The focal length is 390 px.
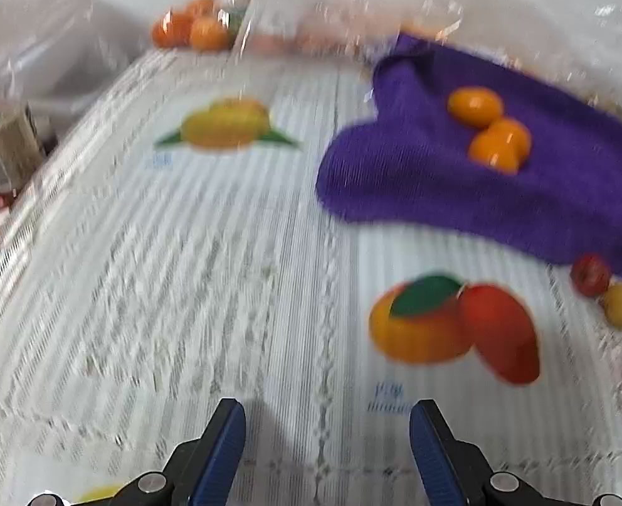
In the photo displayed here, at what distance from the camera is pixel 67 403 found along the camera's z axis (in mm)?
114

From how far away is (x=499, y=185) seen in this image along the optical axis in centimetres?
17.1

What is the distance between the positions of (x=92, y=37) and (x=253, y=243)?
1.208 ft

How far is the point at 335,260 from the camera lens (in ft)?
0.556

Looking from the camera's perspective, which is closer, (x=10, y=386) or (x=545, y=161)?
(x=10, y=386)

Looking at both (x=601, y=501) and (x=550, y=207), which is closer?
(x=601, y=501)

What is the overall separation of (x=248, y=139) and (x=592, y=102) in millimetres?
364

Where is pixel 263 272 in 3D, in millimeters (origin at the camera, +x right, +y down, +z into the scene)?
(-20, 8, 161)

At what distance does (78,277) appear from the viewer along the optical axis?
0.491 ft

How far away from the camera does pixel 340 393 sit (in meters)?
0.131

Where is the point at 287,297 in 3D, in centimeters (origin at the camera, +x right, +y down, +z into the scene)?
(-0.9, 1.8, 15.5)

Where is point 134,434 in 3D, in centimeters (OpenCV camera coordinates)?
(-6.2, 6.0, 11.2)

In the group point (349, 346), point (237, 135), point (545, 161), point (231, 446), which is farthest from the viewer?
point (545, 161)

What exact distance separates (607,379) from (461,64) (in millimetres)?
282

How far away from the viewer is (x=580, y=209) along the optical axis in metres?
0.167

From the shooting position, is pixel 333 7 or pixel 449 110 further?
pixel 333 7

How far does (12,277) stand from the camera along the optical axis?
0.146 metres

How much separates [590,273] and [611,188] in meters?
0.156

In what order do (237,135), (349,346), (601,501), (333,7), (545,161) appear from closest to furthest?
(601,501) < (349,346) < (237,135) < (545,161) < (333,7)

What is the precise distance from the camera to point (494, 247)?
0.617 feet

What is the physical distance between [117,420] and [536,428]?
16.2 centimetres

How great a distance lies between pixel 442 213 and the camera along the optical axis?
18.4 centimetres

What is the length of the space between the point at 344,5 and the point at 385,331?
0.285 m
